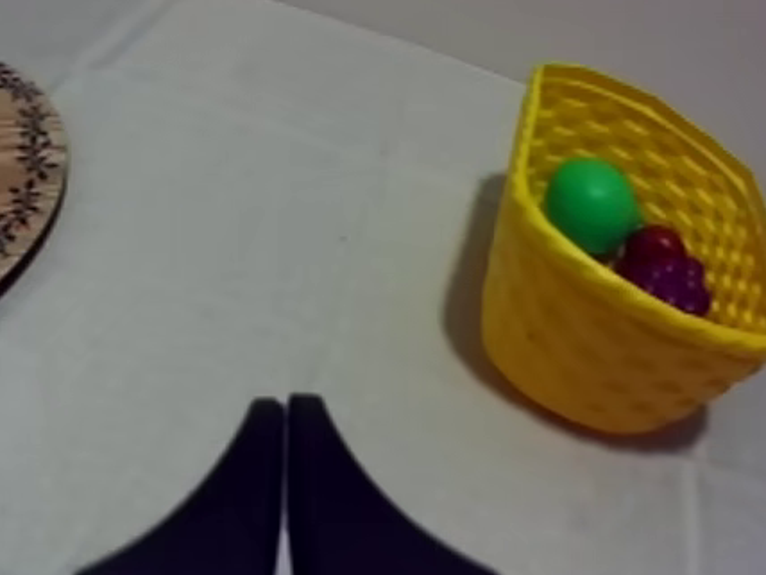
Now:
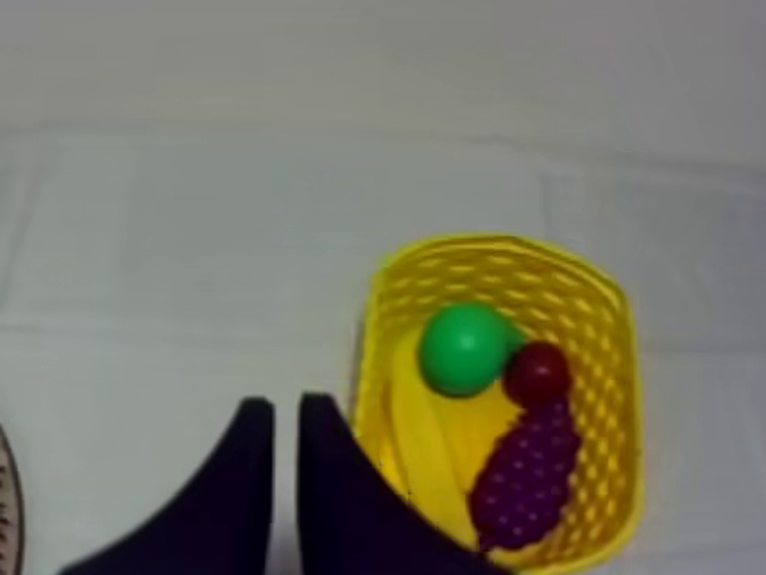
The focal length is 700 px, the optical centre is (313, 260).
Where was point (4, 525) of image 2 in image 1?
[31, 212]
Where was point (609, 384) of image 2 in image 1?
[735, 258]
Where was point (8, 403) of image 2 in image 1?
[81, 130]
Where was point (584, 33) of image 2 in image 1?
[704, 22]
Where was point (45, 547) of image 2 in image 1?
[69, 255]
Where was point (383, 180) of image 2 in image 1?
[505, 102]
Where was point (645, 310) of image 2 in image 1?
hidden
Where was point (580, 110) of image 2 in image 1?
[686, 104]
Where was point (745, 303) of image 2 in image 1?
out of view
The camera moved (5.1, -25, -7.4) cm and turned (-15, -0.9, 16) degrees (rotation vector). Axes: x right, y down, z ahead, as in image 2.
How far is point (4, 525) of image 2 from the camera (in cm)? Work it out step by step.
Same point in image 1: (31, 212)
Lens distortion: too large to triangulate
Depth by eye ≈ 41.1 cm
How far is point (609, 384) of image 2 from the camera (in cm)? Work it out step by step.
Same point in image 1: (735, 258)
Lens distortion: too large to triangulate
Depth by eye ≈ 42.5 cm
